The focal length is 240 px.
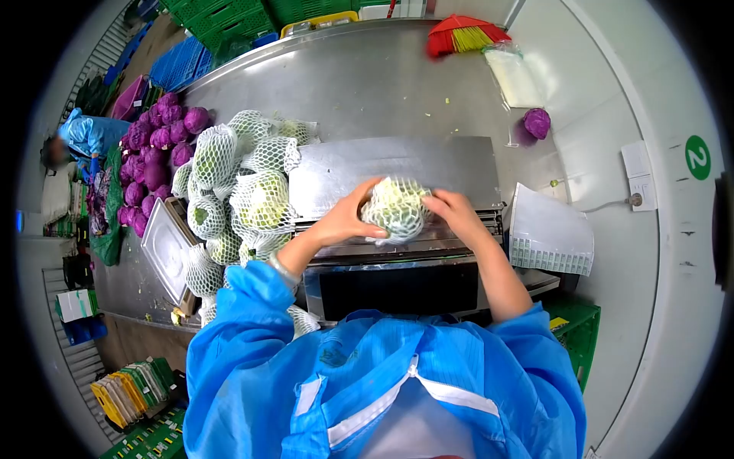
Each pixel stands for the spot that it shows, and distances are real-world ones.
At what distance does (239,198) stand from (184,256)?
0.908ft

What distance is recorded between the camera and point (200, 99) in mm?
683

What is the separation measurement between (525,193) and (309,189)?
0.654 meters

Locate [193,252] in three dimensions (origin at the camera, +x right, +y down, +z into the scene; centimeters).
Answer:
(-51.1, 6.1, 52.9)

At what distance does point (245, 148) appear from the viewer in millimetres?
551

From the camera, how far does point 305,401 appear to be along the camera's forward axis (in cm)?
16.3

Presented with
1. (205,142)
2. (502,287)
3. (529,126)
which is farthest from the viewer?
(529,126)

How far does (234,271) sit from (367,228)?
226mm

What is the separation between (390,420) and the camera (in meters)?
0.173

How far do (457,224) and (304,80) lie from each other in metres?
0.705

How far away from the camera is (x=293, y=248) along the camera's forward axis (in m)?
0.370

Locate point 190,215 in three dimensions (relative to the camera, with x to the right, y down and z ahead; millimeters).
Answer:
(-474, -43, 478)

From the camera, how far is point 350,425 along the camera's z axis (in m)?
0.140

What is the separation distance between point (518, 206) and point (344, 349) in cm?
65.2

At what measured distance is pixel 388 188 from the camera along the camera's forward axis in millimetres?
376

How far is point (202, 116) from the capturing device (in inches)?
24.64

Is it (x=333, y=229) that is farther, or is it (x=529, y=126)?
(x=529, y=126)

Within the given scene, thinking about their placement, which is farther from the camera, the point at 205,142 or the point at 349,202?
the point at 205,142

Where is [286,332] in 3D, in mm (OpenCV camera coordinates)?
(-145, 171, 355)

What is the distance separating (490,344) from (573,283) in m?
0.757

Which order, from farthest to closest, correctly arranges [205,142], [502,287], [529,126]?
[529,126] > [205,142] > [502,287]

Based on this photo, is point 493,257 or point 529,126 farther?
point 529,126

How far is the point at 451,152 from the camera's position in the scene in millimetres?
498
